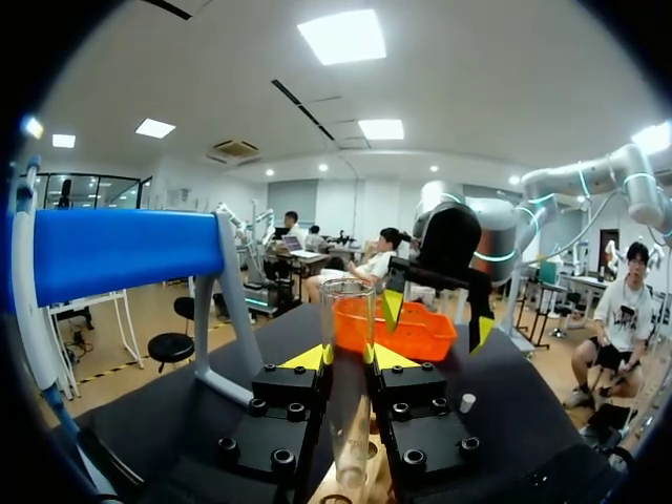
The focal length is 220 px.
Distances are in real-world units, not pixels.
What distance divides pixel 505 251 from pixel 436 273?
0.216 m

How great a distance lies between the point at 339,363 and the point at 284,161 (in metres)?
4.638

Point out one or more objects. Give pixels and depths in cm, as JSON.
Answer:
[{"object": "test tube", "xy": [347, 316], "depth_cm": 9.8}]

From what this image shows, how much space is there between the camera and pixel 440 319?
52.9 cm

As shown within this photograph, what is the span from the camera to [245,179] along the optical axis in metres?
5.290

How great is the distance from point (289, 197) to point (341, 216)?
1614 millimetres

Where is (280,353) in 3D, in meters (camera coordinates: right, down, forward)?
(-0.138, 0.189, 0.425)

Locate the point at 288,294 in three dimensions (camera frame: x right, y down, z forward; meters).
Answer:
(-0.732, 0.394, 2.701)

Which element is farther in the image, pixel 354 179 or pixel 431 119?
pixel 354 179

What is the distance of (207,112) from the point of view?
200.9 centimetres

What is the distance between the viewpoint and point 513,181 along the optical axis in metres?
3.604

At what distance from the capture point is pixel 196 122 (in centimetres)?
217.1

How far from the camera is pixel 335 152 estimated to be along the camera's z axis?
12.303ft

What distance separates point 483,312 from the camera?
0.205 metres

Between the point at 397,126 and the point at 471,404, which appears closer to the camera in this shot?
the point at 471,404

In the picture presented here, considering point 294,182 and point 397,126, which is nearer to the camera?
point 397,126

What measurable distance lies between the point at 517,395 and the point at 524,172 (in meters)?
4.560

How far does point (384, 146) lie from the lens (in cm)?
347.7
